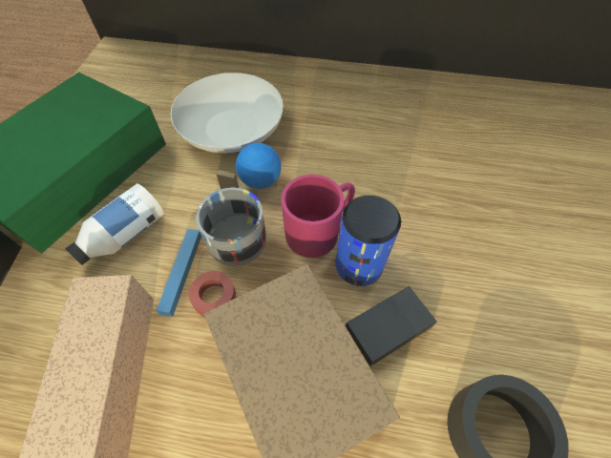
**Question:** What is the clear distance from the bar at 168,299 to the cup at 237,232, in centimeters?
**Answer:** Around 1.0 cm

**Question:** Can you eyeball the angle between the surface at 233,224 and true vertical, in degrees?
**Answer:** Around 90 deg

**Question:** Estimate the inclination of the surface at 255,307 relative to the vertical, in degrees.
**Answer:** Around 90 deg

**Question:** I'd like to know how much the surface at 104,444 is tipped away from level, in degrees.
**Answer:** Around 90 deg

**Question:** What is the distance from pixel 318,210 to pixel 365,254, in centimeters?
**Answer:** Around 14.7 cm

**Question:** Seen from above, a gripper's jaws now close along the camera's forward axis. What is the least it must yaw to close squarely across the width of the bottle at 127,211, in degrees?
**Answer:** Around 50 deg

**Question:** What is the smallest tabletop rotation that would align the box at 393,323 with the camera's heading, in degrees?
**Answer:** Around 60 deg

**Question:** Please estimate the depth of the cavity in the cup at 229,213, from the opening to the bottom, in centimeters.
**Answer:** Around 5.9 cm

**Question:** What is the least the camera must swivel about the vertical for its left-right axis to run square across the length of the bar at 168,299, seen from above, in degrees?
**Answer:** Around 9 deg

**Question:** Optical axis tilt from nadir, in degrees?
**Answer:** Around 32 deg

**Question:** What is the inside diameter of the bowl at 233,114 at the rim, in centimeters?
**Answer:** Around 18.4 cm

